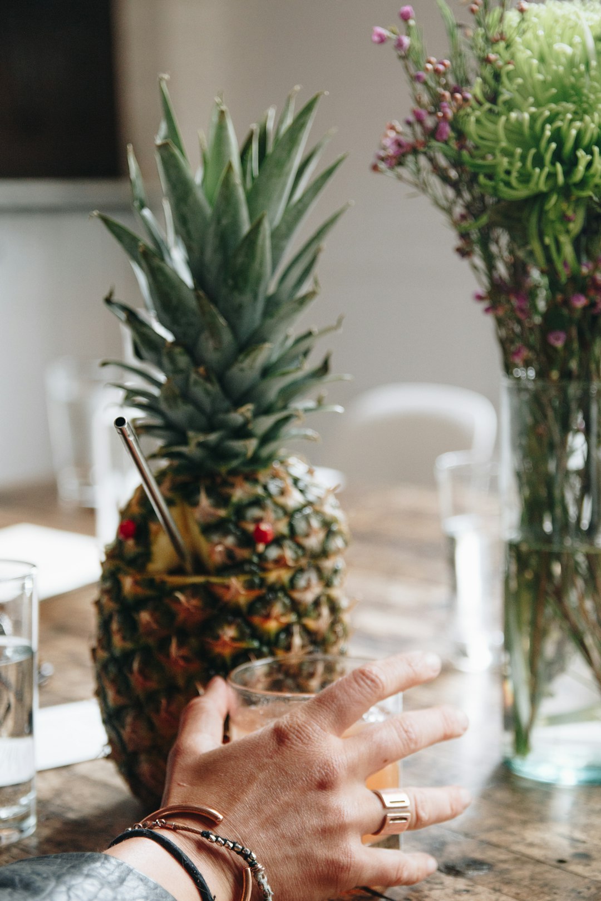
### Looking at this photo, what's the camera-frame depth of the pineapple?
28.2 inches

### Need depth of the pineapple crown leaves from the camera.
28.5 inches

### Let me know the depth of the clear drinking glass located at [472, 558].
37.4 inches

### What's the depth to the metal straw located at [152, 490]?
26.7 inches

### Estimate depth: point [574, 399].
28.4 inches

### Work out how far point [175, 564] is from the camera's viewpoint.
28.5 inches

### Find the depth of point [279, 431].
29.3 inches

